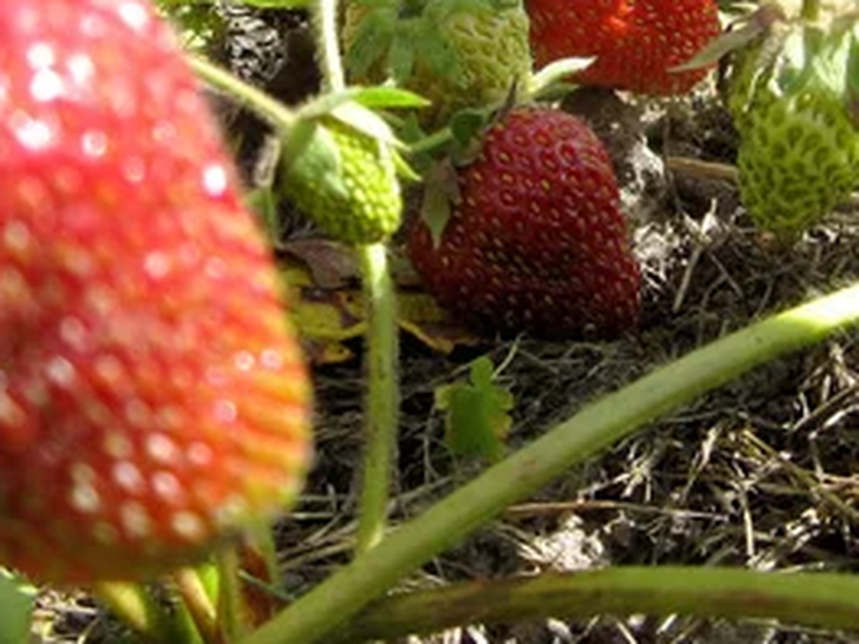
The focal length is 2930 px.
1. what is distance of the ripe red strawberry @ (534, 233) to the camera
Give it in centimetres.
31.3 cm
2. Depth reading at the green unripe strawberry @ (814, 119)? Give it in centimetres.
30.1 cm
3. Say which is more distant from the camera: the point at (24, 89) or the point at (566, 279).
the point at (566, 279)
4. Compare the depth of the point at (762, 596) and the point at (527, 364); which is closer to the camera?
the point at (762, 596)
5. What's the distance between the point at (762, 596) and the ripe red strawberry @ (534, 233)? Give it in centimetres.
8.1 cm
